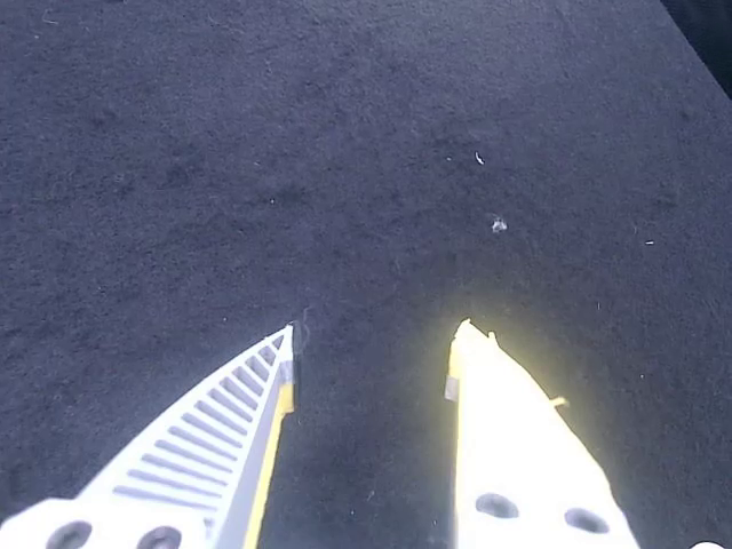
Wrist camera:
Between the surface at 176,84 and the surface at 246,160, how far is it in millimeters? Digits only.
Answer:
46
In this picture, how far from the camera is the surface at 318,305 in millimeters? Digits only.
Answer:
222
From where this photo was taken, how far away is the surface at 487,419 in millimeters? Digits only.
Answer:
95
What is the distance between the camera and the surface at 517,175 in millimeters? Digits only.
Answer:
283
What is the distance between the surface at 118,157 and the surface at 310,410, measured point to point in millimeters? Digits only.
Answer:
128
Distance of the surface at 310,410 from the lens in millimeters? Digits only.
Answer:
207
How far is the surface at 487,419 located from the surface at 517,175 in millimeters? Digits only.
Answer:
214
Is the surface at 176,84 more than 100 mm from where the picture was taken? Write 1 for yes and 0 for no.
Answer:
1
